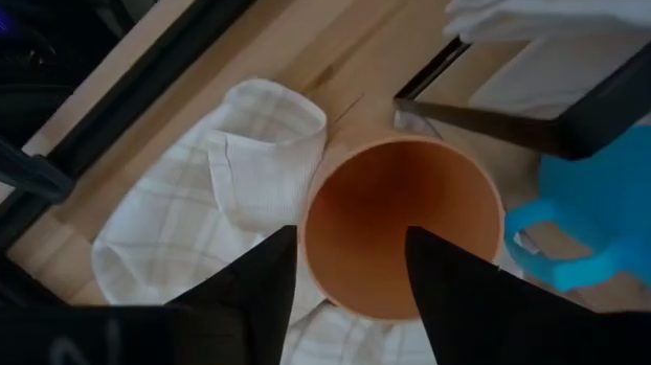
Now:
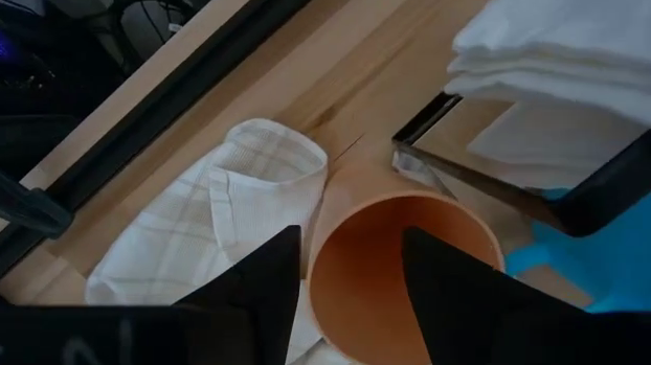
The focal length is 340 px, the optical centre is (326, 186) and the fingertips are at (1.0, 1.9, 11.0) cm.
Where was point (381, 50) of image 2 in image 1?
[381, 4]
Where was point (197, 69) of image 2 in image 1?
[193, 26]
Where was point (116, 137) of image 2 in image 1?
[114, 100]
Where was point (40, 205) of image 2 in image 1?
[42, 171]
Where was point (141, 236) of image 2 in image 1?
[143, 202]
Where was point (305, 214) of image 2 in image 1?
[304, 176]
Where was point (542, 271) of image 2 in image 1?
[546, 228]
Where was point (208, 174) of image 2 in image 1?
[207, 136]
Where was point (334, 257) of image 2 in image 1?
[332, 215]
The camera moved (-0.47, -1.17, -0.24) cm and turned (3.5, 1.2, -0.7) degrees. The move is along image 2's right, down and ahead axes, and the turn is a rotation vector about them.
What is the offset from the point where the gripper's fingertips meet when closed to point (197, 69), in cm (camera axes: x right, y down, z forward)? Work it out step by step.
Match in image 1: (193, 26)
Lens distortion: small
Without the rotation = (193, 26) rotated by (-3.5, -1.2, 0.7) degrees = (190, 48)
Disparity in y = 48 − 69 = -21 px
Pixels from centre = 48 − 186 = -138 px
Depth = (focal length × move down − pixels from centre × move ahead) / disparity = (340 × (-1.17) − (-138) × (-0.24)) / (-21) = (-397.8 − 33.12) / (-21) = -430.92 / (-21) = 20.5 cm
Right of the camera = (x − centre x) × depth / focal length = (197 − 326) × 20.5 / 340 = -7.8 cm
Down from the camera = (y − centre y) × depth / focal length = (69 − 186) × 20.5 / 340 = -7.1 cm
Offset = (right, down, depth) − fingertips = (-7.8, -7.1, 20.5) − (1.0, 1.9, 11.0) = (-8.8, -9.0, 9.5) cm
Would closing now pinch that exact spot? no
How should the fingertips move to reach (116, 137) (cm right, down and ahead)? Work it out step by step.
Match in image 1: (114, 100)
Lens distortion: small
Without the rotation = (114, 100) rotated by (-3.5, -1.2, 0.7) degrees = (108, 118)
Disparity in y = 118 − 137 = -19 px
Pixels from centre = 118 − 186 = -68 px
Depth = (focal length × move down − pixels from centre × move ahead) / disparity = (340 × (-1.17) − (-68) × (-0.24)) / (-19) = (-397.8 − 16.32) / (-19) = -414.12 / (-19) = 21.8 cm
Right of the camera = (x − centre x) × depth / focal length = (116 − 326) × 21.8 / 340 = -13.5 cm
Down from the camera = (y − centre y) × depth / focal length = (137 − 186) × 21.8 / 340 = -3.1 cm
Offset = (right, down, depth) − fingertips = (-13.5, -3.1, 21.8) − (1.0, 1.9, 11.0) = (-14.5, -5.0, 10.8) cm
Would closing now pinch that exact spot? no
